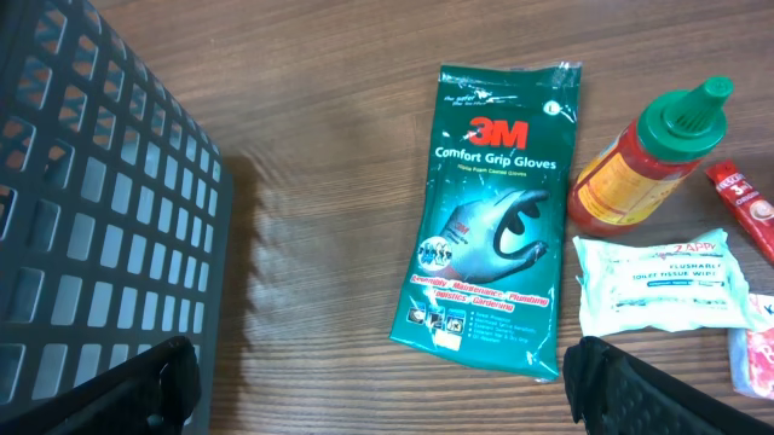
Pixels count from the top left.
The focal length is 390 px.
The bottle @ (633, 175) within 0.4 metres of the fingers' ends? (yes/no)
Answer: Yes
The green ribbed lid @ (681, 126) within 0.3 metres of the fingers' ends? (yes/no)
Answer: Yes
The white packet @ (670, 288) within 0.6 metres of the fingers' ends? (yes/no)
Answer: Yes
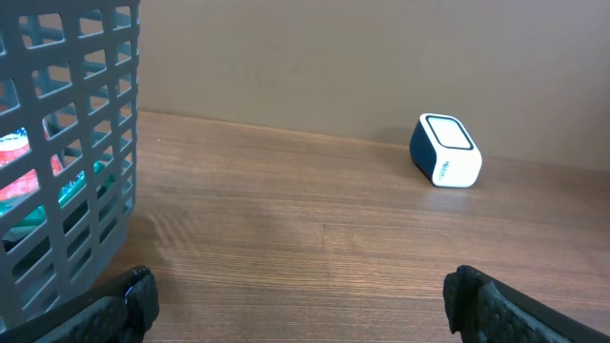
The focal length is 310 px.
The green packet @ (64, 196) within 0.12 metres of the fingers' ends? (yes/no)
Answer: No
